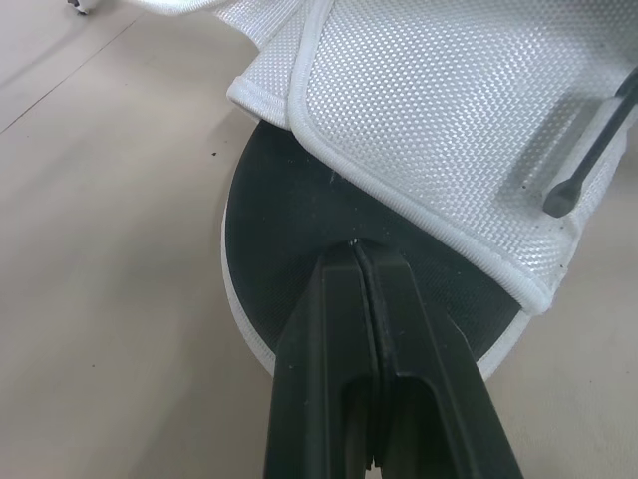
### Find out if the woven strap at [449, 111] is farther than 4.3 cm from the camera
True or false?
true

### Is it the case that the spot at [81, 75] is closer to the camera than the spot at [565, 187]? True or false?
false

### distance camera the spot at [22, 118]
Depth: 17.6 cm.

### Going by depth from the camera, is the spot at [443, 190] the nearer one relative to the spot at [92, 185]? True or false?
true

